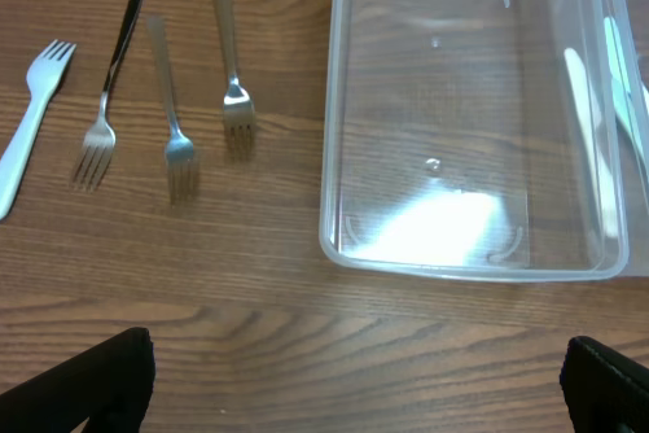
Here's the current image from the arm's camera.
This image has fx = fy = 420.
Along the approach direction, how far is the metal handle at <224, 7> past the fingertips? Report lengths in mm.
Close to 344 mm.
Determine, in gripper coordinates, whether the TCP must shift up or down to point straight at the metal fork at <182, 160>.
It's down.
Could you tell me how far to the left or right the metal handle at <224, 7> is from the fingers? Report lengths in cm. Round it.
I'd say 12 cm to the left.
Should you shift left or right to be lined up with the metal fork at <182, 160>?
Left, that's it.
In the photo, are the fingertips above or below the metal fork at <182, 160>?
In the photo, the fingertips are below the metal fork at <182, 160>.
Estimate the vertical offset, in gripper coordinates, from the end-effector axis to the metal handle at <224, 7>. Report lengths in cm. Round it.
Move the gripper 6 cm up.
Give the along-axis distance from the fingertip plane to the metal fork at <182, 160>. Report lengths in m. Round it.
0.25 m more.
